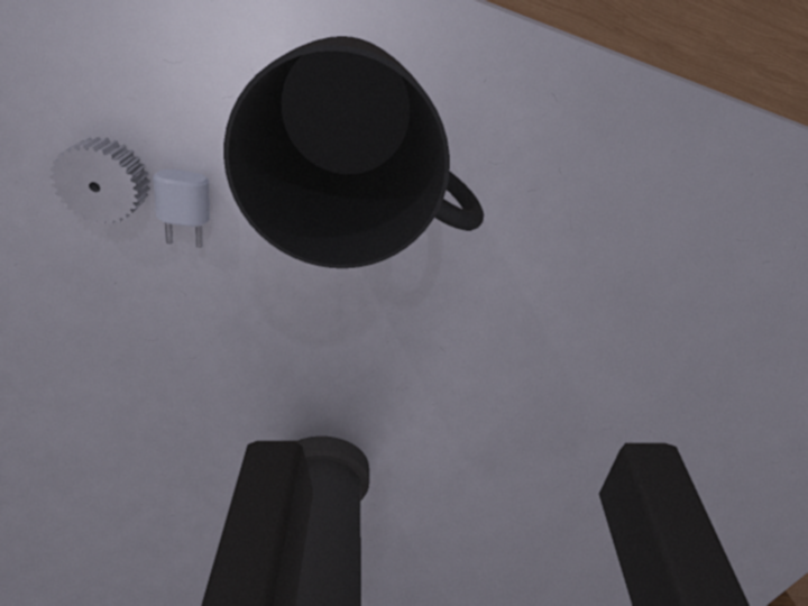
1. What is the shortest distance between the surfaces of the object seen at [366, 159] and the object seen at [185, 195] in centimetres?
6
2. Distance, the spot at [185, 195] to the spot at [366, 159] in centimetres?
11
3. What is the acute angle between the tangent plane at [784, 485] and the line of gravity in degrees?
90
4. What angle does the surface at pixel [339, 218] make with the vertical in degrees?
3
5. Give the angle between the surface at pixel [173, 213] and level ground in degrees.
1
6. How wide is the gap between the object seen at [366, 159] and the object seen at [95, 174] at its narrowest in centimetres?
9
